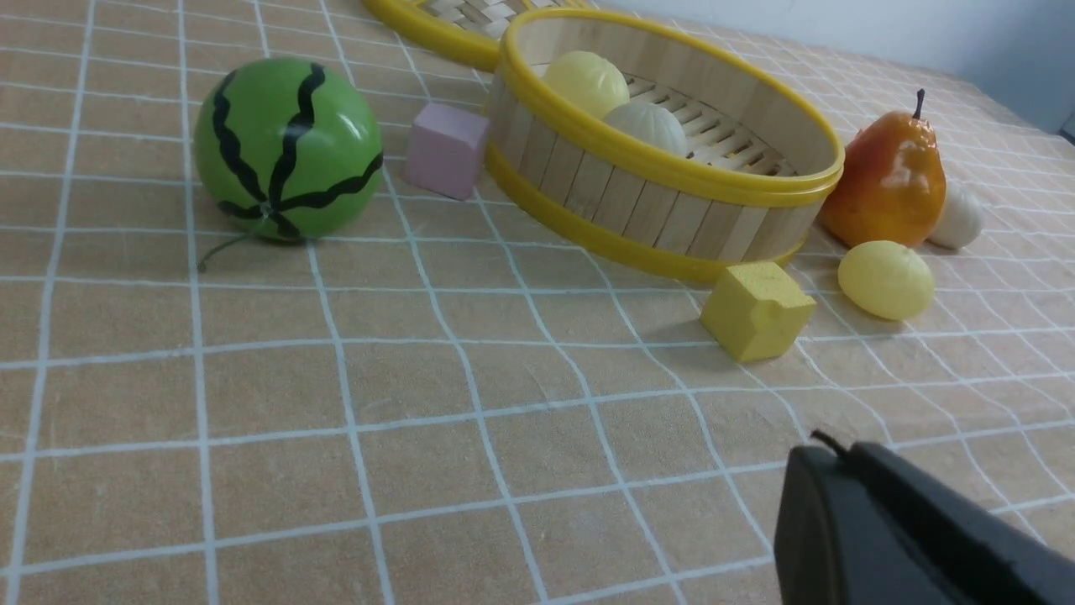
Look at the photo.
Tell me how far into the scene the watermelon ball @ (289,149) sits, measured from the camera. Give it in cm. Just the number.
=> 28.6
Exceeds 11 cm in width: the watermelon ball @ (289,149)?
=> no
